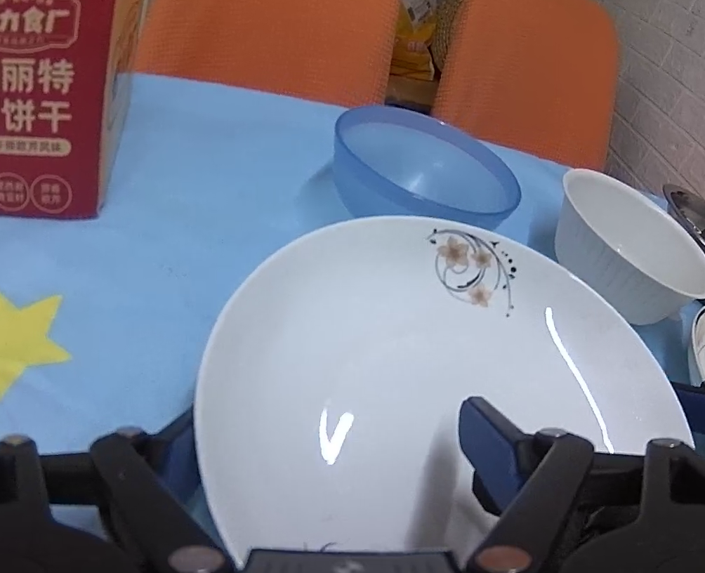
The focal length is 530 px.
Prompt: Point to a white bowl.
Response: <630, 242>

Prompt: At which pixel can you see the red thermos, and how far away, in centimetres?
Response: I can't see the red thermos here.

Prompt: What's the camera-distance offset of the plate located at <372, 341> beyond the point at <11, 397>? (in centimetres) Answer in a sentence.
Response: The range offset of the plate located at <372, 341> beyond the point at <11, 397> is 5cm.

Prompt: Point to the blue bowl, then give the depth in centimetres.
Response: <427, 172>, 29cm

